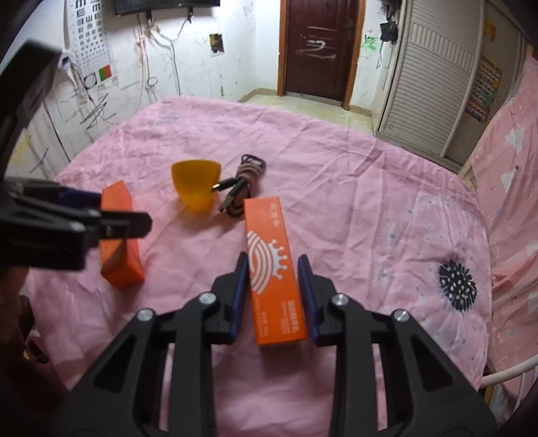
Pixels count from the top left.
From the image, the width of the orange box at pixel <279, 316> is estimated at 2 centimetres.
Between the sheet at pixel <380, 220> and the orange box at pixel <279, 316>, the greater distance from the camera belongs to the sheet.
